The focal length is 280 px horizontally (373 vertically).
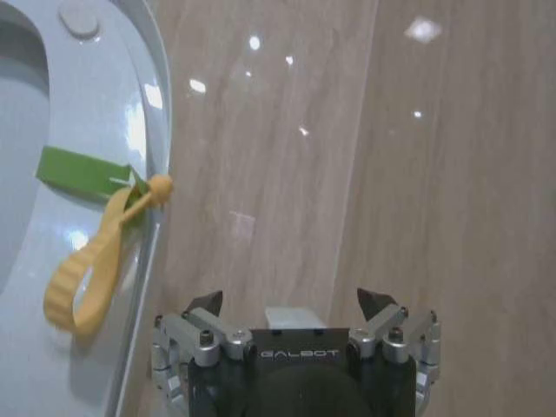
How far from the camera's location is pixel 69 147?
215mm

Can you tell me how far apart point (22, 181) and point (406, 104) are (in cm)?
48.5

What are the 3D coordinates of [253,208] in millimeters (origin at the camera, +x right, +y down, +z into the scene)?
(-57, -7, 576)

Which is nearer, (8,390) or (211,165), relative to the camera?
(8,390)

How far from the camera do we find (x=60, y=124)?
0.22 meters

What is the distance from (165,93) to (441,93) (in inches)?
13.08

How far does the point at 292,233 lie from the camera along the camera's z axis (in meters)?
0.59

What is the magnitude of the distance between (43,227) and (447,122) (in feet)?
1.33

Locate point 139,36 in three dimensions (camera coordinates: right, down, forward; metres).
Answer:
(-0.143, -0.134, 0.283)

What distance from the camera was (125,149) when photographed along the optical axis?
22.4cm

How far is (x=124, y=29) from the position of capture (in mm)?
281

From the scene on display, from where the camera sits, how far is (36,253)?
0.19 metres

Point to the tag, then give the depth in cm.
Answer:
(85, 265), 15.2 cm

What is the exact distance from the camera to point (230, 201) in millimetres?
565

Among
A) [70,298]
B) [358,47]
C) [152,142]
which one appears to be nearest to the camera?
[70,298]

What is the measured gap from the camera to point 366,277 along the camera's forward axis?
464mm

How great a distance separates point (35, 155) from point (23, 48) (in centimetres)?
8.1

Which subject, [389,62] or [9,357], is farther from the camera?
[389,62]
